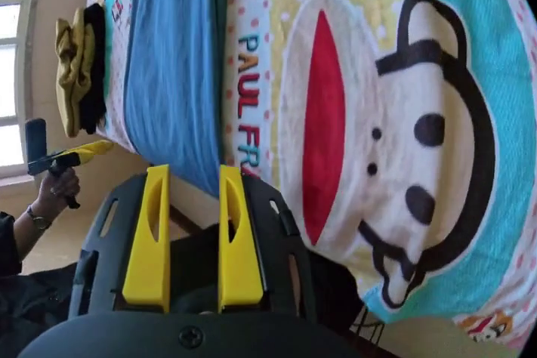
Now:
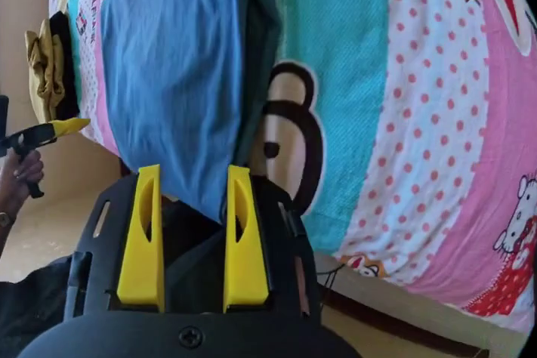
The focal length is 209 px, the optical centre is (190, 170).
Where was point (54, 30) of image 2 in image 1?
[87, 20]
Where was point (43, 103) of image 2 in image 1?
[65, 94]
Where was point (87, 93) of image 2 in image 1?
[114, 85]
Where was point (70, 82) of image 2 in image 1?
[99, 76]
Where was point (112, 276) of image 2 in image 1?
on the gripper
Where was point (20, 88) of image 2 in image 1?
[50, 88]
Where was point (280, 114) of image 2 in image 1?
[425, 61]
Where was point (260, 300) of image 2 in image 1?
on the gripper
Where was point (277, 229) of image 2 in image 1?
on the gripper
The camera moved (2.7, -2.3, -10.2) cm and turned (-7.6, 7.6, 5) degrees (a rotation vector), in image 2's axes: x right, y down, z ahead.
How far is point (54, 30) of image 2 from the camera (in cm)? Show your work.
Match in image 1: (87, 20)
Lens distortion: too large to triangulate
Estimated depth ~ 43.5 cm
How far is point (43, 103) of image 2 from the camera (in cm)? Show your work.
Match in image 1: (65, 94)
Lens distortion: too large to triangulate
Estimated depth ~ 44.0 cm
